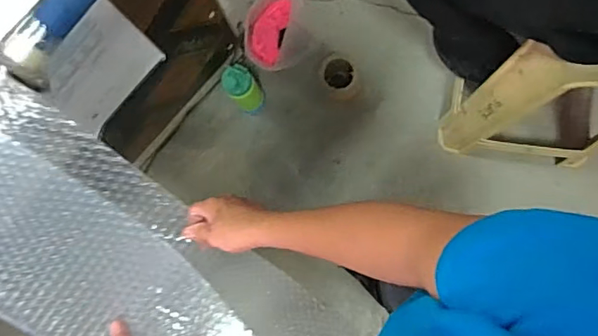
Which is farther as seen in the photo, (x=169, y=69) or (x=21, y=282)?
(x=169, y=69)

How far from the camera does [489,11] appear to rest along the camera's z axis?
737 mm

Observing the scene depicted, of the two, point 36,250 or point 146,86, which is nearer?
point 36,250

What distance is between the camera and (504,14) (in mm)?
725

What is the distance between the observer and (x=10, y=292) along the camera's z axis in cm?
56.2

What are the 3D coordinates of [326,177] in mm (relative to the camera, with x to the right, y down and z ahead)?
(74, 26, 1372)

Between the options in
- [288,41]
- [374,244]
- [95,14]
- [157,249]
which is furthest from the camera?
[288,41]

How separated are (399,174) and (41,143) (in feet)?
3.14

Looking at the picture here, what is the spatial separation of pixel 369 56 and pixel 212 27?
1.585 ft

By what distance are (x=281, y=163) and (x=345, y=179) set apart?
17.9 centimetres

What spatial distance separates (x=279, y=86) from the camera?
1.33m

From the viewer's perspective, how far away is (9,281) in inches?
22.00

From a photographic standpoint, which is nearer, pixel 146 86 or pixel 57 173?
pixel 57 173

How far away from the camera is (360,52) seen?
134.8 cm

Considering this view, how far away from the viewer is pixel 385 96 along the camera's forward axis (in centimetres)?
133.8

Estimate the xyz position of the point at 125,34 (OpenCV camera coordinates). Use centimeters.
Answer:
(-27.5, -21.2, 80.0)

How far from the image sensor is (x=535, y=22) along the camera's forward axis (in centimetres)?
69.9

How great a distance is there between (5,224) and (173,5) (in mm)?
469

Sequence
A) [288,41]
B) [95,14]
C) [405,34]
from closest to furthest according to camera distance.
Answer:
[95,14]
[288,41]
[405,34]

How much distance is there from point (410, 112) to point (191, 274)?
34.27 inches

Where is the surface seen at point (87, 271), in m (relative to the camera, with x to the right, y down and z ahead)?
(-0.247, 0.121, 0.590)

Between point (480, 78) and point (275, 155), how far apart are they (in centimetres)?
55.9

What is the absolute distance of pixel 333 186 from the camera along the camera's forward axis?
1371 millimetres
